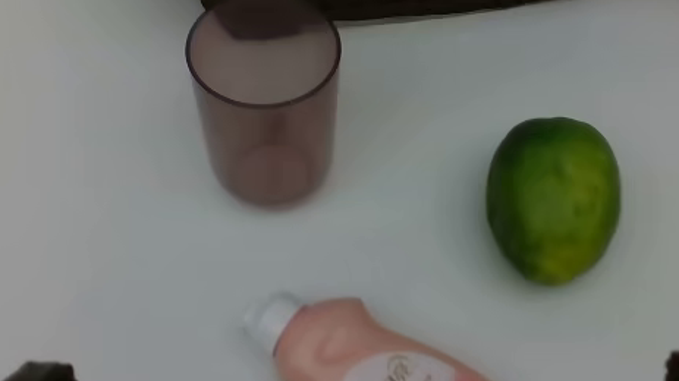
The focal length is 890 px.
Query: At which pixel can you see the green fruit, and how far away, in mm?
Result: (553, 198), 407mm
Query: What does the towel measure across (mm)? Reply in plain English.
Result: The camera can't see the towel from here.
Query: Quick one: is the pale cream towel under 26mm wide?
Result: I can't find the pale cream towel in this picture.
